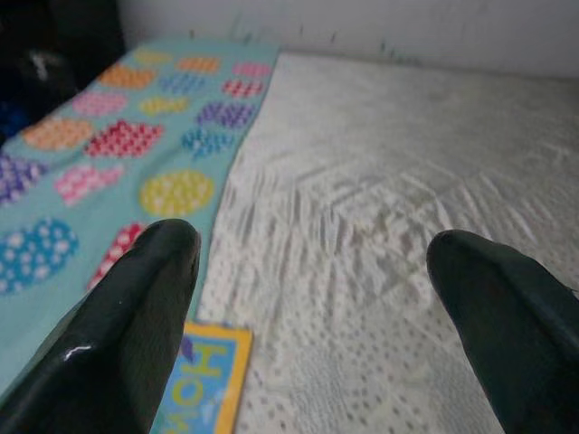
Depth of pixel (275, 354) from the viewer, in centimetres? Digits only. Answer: 44.0
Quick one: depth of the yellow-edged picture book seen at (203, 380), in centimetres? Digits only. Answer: 40.3
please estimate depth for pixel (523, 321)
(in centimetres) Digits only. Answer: 6.6
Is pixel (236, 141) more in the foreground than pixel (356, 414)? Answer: No.
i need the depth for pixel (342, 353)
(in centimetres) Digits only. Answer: 44.6
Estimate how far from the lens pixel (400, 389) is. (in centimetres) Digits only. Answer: 41.6
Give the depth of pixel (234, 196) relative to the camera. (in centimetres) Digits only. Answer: 67.2
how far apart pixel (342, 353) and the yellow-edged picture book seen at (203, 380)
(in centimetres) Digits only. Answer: 16.6
